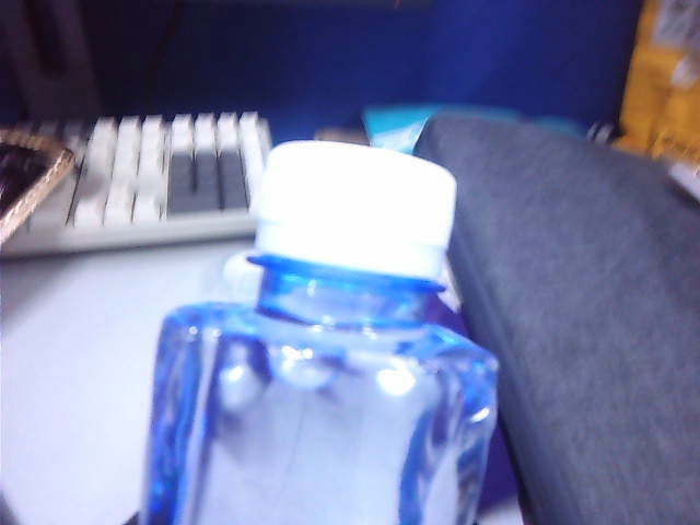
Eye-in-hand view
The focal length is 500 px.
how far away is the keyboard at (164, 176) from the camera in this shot The estimated depth of the keyboard at (164, 176) from the camera is 41.2 centimetres.
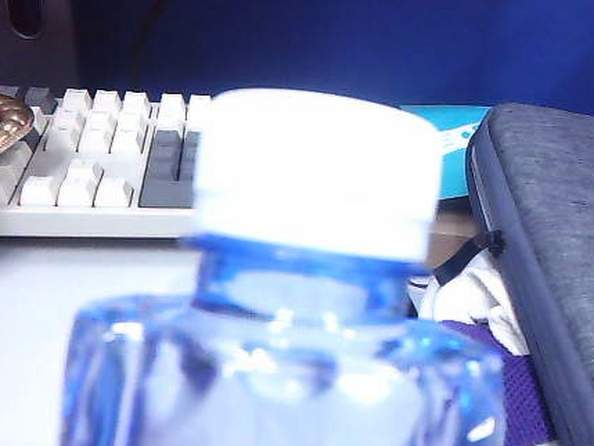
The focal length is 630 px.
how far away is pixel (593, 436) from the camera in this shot The estimated depth of pixel (593, 436) from the camera is 17.3 centimetres.
